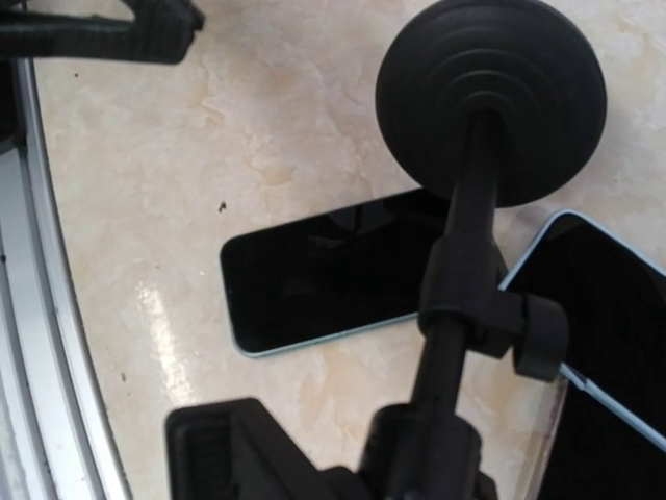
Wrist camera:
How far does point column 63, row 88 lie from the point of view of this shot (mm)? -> 361 mm
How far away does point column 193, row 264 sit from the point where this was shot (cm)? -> 30.1 cm
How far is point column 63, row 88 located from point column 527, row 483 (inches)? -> 15.6 in
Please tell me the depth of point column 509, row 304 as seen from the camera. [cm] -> 14.5 cm
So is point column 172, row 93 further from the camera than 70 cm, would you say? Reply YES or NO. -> NO
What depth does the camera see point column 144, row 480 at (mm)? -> 262 mm
